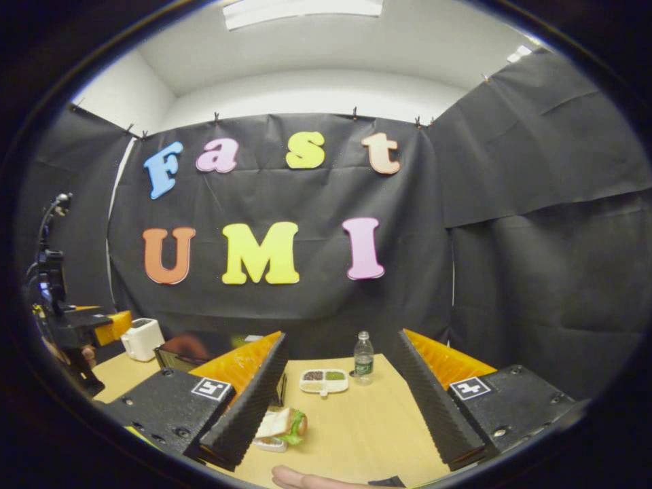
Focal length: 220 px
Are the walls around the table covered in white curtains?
No, the coverings are black.
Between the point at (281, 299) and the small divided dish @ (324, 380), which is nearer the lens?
The small divided dish @ (324, 380)
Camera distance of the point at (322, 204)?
Around 1005 millimetres
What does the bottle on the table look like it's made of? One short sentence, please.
It looks like it's made of clear plastic.
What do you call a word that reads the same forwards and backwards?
A palindrome
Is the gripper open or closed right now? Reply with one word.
Open
